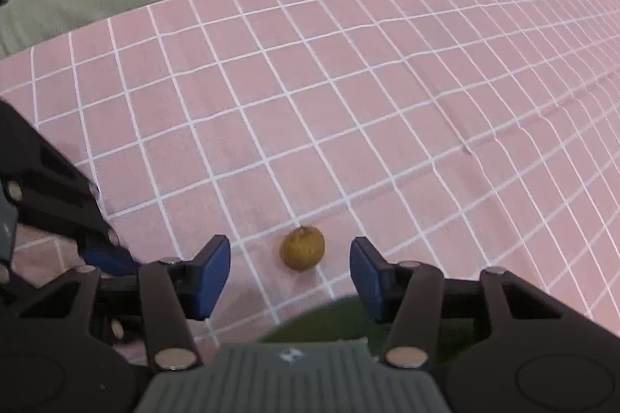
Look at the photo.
the small brown longan z-depth: 22cm
required jaw opening for the small brown longan: 3cm
